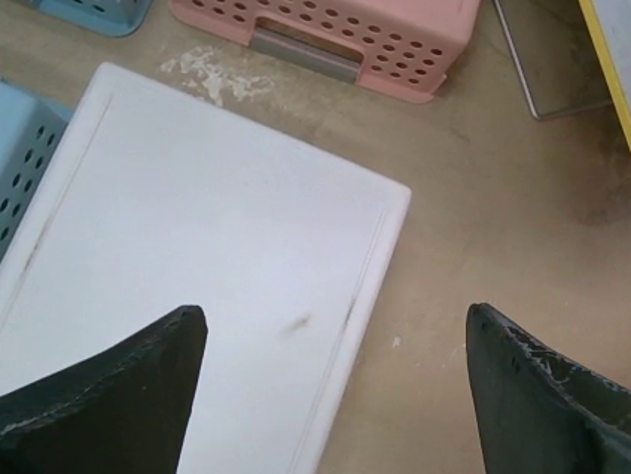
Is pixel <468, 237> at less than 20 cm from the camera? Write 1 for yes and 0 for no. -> 0
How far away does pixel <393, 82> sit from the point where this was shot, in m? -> That's 0.425 m.
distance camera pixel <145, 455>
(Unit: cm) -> I'd estimate 10.8 cm.
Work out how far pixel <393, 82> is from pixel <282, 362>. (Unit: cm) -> 22.5 cm or so.
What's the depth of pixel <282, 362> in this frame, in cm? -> Around 31.8 cm.
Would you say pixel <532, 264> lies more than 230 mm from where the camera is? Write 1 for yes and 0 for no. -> 1
